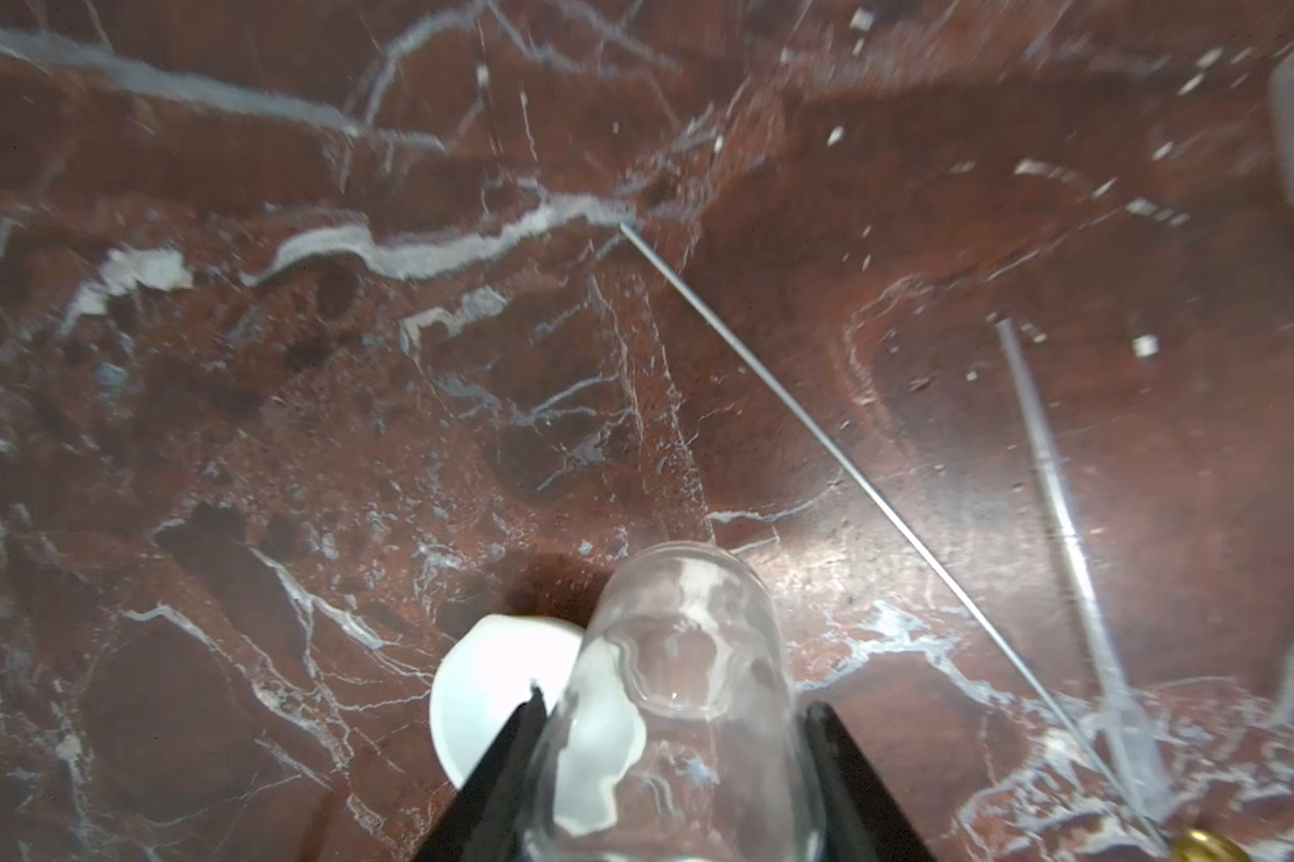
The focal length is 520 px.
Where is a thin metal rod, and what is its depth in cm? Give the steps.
Location: (690, 296)
Edges: (636, 231), (1162, 833)
Apparent span = √((1162 - 636)² + (833 - 231)²) = 799 px
Physical span ≈ 23.6 cm
Distance from the camera = focal length · physical span / apparent span = 520 · 23.6 / 799 = 15.4 cm
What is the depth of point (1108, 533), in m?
0.148
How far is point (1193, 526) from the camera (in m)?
0.145
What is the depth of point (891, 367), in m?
0.147
